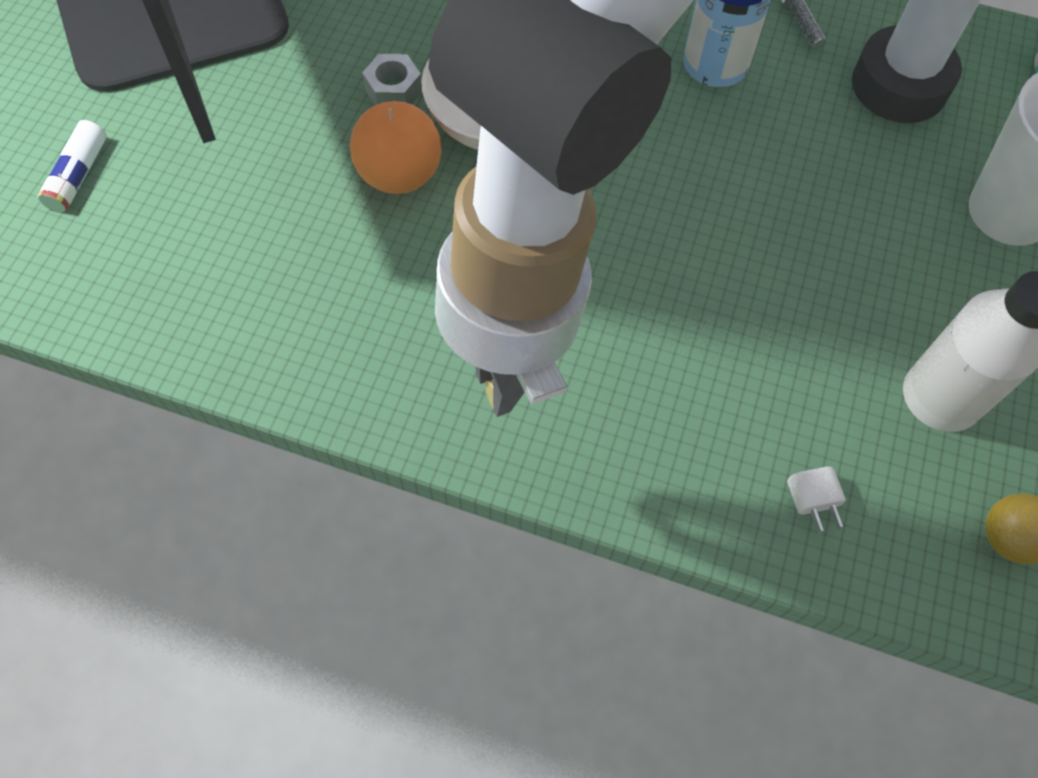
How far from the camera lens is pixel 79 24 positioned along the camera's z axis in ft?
2.515

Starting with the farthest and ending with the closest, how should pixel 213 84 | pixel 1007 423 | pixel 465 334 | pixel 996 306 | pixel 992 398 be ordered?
1. pixel 213 84
2. pixel 1007 423
3. pixel 992 398
4. pixel 996 306
5. pixel 465 334

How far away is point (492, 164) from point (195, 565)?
1.217 m

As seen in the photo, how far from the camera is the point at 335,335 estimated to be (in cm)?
66.1

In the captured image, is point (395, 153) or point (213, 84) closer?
point (395, 153)

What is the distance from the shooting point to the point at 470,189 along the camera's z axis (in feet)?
1.299

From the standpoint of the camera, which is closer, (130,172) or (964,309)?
(964,309)

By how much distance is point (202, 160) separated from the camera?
0.723 meters

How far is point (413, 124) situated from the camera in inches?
26.30

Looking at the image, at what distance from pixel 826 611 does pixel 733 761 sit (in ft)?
2.730

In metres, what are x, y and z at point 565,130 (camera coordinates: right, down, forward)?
(0.015, -0.082, 0.305)

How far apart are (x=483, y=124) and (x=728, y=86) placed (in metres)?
0.479

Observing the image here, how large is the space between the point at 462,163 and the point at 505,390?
294 mm

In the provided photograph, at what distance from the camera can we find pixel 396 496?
1.475m

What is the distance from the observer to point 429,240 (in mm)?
696

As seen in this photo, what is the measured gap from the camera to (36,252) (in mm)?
686

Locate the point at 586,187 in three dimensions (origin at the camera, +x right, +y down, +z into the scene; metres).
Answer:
(0.024, -0.072, 0.344)
